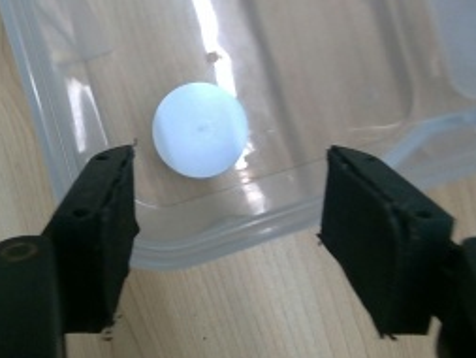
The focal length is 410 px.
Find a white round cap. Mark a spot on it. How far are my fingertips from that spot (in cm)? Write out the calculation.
Where the fingertips would meet: at (227, 181), depth ≈ 11.2 cm
White round cap: at (200, 129), depth ≈ 16.9 cm
Forward = object depth - fingertip depth = 16.9 - 11.2 = 5.7 cm
Right of the fingertips ≈ -0.6 cm
Down from the fingertips ≈ -1.8 cm
Distance = sqrt(forward^2 + right^2 + down^2) = sqrt(5.7^2 + (-0.6)^2 + (-1.8)^2) = 6.0 cm
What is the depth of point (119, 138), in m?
0.222
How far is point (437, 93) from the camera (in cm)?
23.4
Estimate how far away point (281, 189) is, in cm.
22.7
